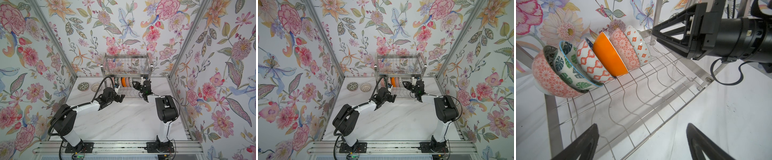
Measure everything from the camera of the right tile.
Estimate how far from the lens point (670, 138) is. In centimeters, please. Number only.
22.2
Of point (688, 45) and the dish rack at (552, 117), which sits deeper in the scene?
dish rack at (552, 117)
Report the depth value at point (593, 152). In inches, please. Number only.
3.3
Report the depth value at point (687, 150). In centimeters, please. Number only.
21.0
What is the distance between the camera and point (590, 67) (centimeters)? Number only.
18.3
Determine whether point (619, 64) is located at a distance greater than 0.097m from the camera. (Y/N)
Y
